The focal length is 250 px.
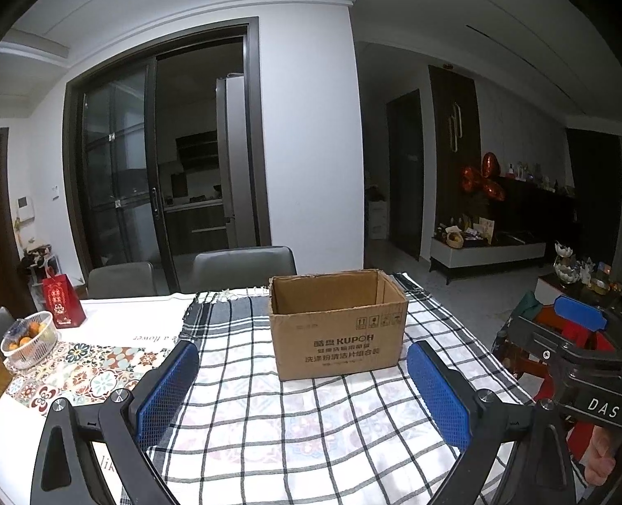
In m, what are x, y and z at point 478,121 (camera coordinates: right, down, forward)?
(1.926, -1.542, 2.161)

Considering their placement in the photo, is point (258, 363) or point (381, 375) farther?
point (258, 363)

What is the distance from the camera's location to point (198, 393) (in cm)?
38.5

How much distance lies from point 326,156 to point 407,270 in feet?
5.886

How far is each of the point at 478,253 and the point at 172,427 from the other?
2802 mm

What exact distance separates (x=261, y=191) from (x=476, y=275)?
8.290 feet

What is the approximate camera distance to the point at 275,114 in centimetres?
132.1

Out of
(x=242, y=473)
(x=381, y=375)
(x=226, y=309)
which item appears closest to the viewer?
(x=242, y=473)

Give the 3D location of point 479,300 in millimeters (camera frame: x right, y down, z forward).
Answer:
(1596, 421, 1982)

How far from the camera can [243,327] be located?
1.961 ft

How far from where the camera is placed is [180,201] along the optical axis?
11.626ft

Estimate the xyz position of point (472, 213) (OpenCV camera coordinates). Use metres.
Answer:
(1.836, -0.478, 2.447)

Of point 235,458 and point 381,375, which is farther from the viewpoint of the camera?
point 381,375

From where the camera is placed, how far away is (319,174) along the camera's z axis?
1.475m

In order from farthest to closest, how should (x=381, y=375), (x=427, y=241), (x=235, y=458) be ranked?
(x=427, y=241) > (x=381, y=375) > (x=235, y=458)

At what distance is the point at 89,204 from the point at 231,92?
135.7 cm

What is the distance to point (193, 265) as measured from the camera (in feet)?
2.743

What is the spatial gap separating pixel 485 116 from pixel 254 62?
2.620 m

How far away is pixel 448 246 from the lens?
2247 mm

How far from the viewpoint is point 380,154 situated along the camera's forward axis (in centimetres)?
356.7

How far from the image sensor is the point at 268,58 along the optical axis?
46.85 inches

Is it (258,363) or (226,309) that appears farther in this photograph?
(226,309)

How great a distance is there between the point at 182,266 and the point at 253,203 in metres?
1.954
